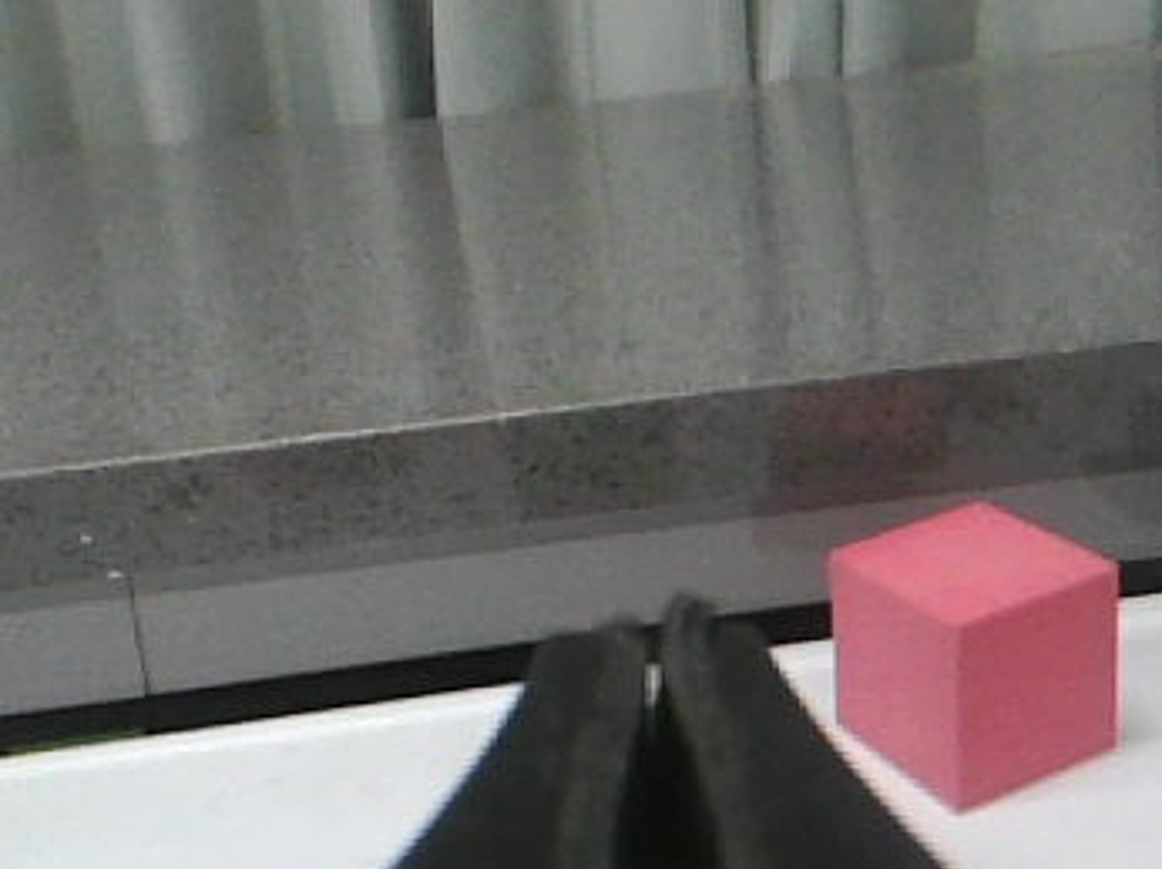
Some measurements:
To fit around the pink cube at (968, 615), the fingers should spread 0.081 m.
